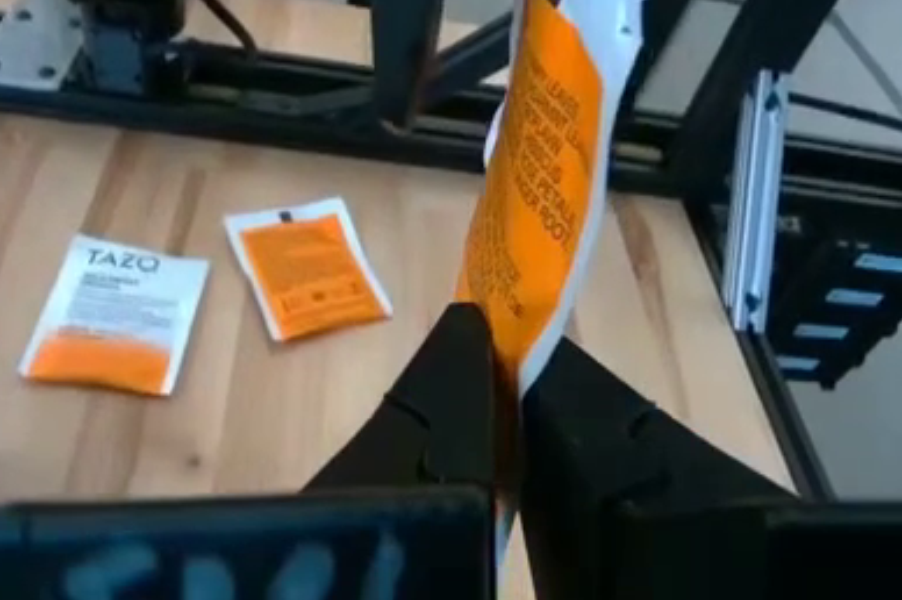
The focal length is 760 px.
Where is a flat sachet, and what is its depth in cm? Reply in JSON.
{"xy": [117, 310], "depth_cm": 35.2}
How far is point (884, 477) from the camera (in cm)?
139.8
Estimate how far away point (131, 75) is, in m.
0.427
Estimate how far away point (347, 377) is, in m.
0.357
